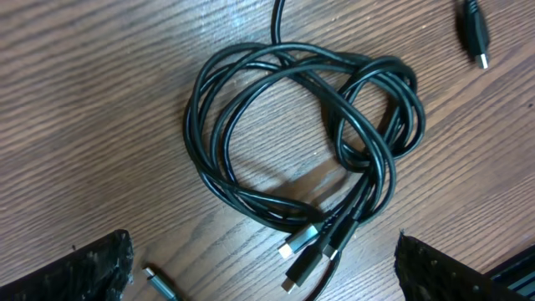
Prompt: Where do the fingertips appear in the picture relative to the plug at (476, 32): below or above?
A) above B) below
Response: B

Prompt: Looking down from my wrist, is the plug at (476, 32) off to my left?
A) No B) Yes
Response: A

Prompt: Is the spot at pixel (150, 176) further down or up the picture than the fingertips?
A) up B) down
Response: A

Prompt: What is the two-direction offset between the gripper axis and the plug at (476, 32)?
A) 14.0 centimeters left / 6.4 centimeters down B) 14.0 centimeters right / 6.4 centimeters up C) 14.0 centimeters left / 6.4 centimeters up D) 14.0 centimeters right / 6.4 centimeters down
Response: B

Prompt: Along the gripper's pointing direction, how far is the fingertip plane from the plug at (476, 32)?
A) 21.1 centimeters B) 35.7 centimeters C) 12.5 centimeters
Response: C

